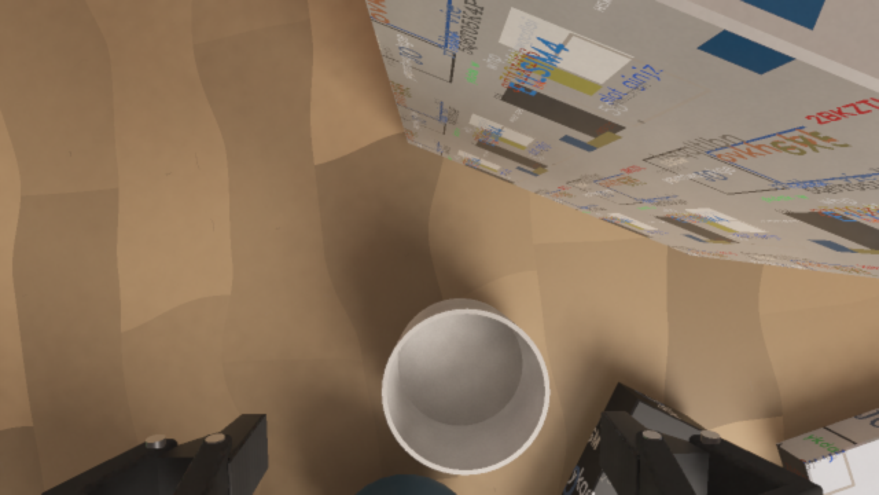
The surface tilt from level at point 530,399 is 87 degrees.
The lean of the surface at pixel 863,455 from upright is 90 degrees.
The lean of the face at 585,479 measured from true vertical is 0 degrees.
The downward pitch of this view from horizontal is 87 degrees.
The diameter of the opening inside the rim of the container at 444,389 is 6.1 centimeters.
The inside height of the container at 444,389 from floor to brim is 4.0 centimeters.
